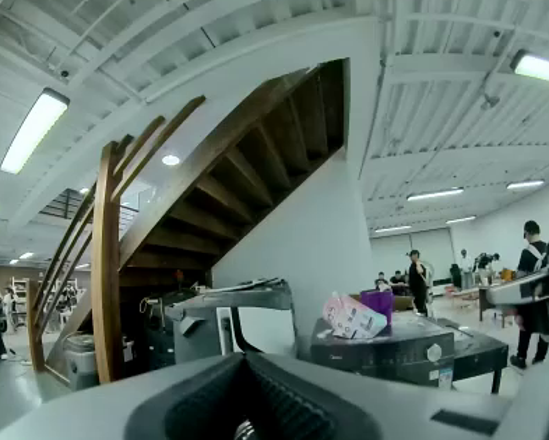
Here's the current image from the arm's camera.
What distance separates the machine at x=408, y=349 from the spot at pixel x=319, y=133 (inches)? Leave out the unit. 71.6
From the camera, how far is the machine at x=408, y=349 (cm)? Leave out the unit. 64.5
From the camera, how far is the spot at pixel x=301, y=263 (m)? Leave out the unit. 2.223
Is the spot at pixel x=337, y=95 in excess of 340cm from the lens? nope
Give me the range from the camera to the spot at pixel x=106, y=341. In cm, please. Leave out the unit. 99.2
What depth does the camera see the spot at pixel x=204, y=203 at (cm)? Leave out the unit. 161.7
